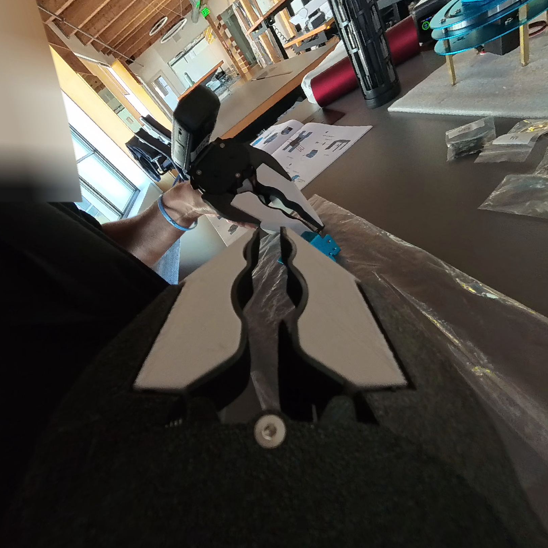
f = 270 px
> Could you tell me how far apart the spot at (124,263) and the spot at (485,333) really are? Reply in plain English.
As the crow flies, the spot at (124,263) to the spot at (485,333) is 0.343 metres.
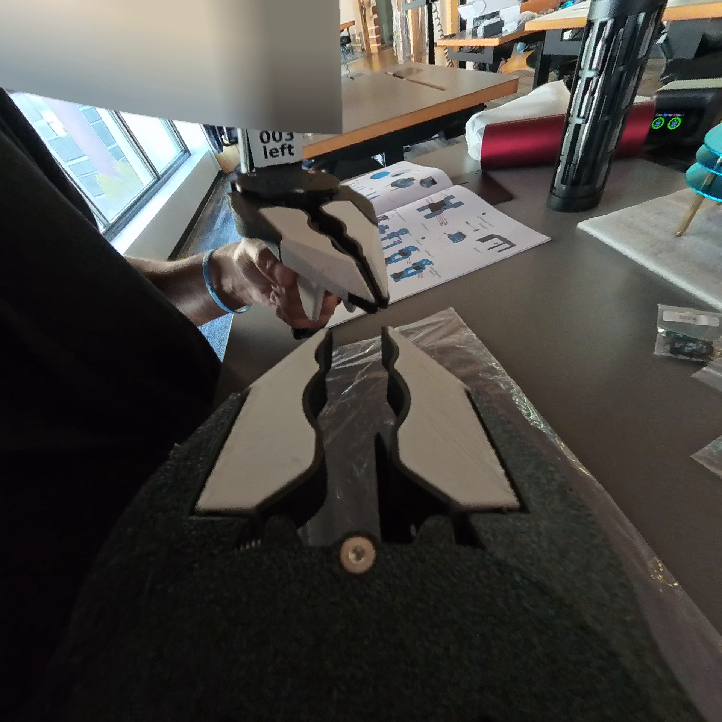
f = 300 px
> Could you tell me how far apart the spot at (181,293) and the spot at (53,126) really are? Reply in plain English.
As the crow flies, the spot at (181,293) to the spot at (53,126) is 3.064 metres.
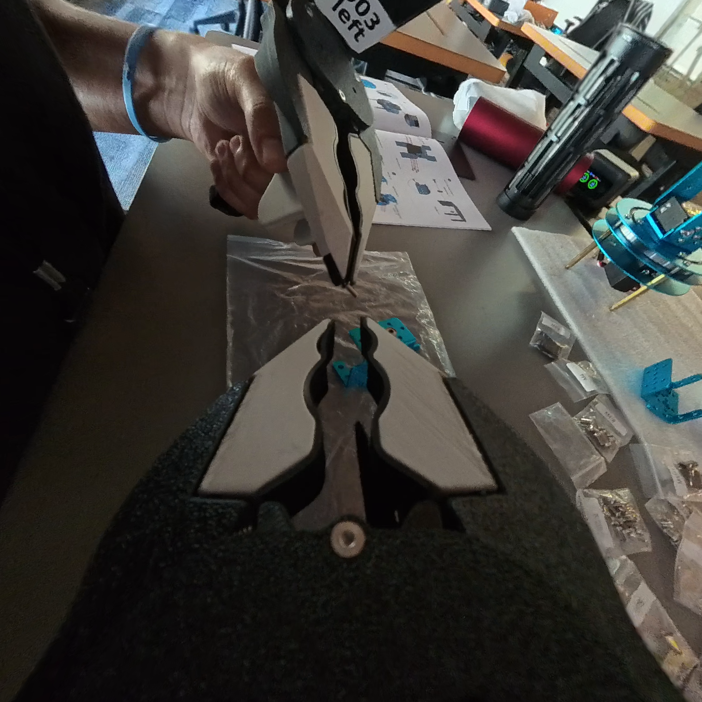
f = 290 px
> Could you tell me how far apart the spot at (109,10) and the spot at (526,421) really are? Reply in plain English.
As the crow flies, the spot at (109,10) to the spot at (526,421) is 3.597 metres.
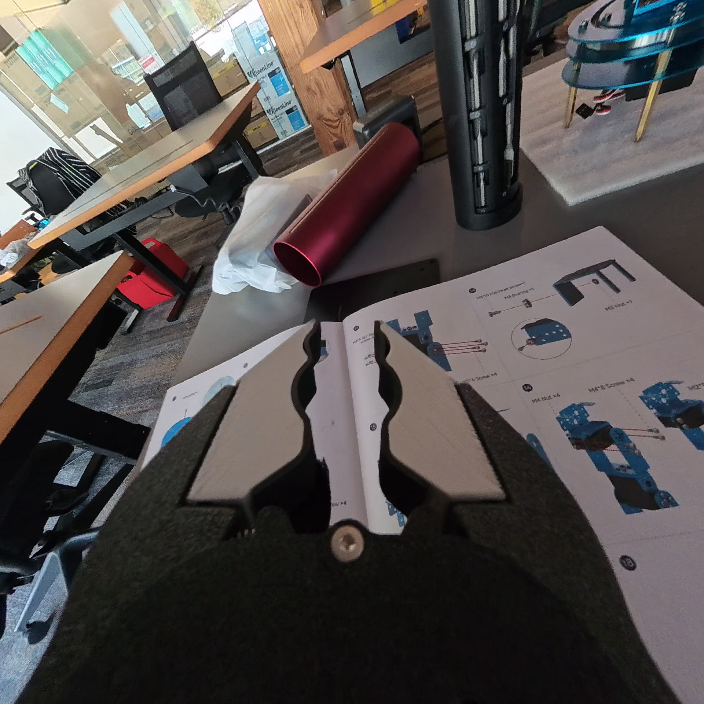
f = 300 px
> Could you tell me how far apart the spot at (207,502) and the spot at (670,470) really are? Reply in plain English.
As the crow flies, the spot at (207,502) to the spot at (670,470) is 0.188 metres.
